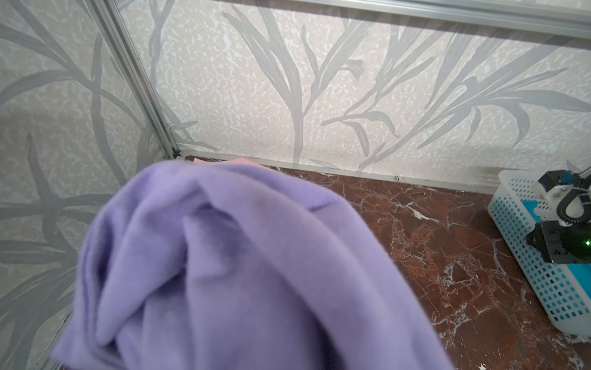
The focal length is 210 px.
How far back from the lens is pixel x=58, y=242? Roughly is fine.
approx. 15 in
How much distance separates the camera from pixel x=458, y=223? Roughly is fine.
approx. 21 in
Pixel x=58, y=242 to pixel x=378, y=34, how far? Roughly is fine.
approx. 28 in
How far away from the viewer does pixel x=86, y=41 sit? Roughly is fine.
approx. 15 in
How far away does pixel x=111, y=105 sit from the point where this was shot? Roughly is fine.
approx. 18 in
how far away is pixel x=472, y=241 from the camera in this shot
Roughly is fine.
approx. 20 in
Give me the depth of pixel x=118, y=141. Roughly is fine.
approx. 19 in
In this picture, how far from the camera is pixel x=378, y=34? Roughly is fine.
approx. 16 in
